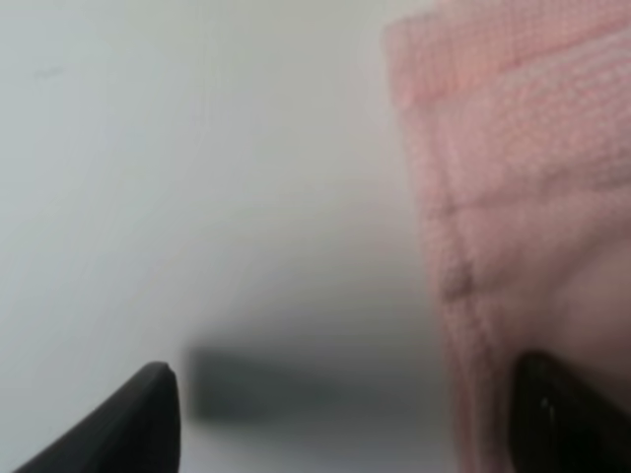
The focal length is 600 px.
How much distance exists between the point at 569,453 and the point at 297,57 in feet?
0.245

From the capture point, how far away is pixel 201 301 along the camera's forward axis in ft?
0.367

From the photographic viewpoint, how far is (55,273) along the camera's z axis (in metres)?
0.112

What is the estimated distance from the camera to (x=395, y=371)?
0.114 metres

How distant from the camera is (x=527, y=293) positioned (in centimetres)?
10.4

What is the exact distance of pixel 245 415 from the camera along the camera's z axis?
0.118 metres

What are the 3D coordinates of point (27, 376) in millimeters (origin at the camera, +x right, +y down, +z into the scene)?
(-56, 28, 118)

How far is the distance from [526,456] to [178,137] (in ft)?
0.266

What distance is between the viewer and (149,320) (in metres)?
0.113

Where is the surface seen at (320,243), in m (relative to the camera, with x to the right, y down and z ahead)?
(0.001, 0.002, 0.107)

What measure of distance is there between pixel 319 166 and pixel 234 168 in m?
0.015

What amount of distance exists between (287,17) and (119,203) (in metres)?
0.044

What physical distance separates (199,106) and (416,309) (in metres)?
0.053

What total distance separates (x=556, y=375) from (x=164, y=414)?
0.213 ft

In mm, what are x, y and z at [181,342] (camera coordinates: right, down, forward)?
(-25, 21, 114)

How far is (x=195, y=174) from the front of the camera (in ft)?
0.346

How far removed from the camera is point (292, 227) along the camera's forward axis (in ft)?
0.351

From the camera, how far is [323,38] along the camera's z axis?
99mm
